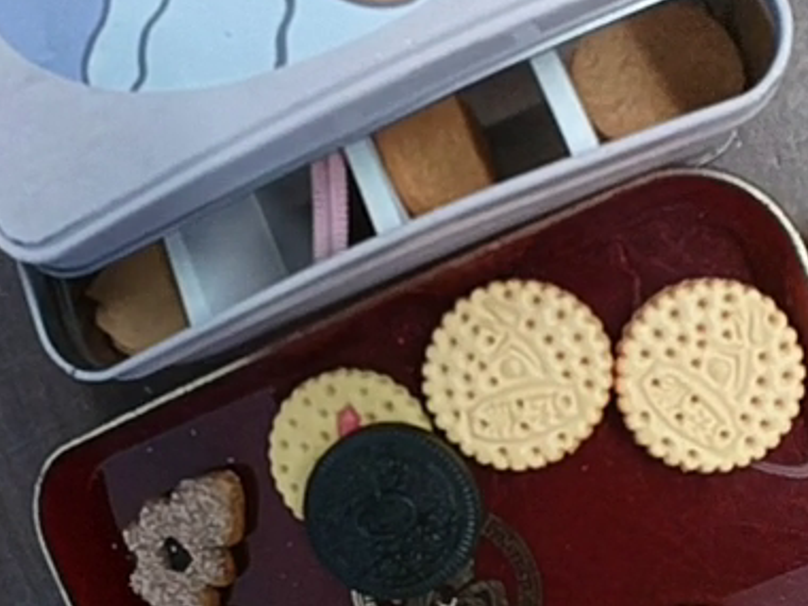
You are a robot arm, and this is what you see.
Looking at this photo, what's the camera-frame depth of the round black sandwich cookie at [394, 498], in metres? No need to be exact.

0.17

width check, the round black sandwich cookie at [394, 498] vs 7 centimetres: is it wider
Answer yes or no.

no

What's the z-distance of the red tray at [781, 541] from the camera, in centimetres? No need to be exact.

16

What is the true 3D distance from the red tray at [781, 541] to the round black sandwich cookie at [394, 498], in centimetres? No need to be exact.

10

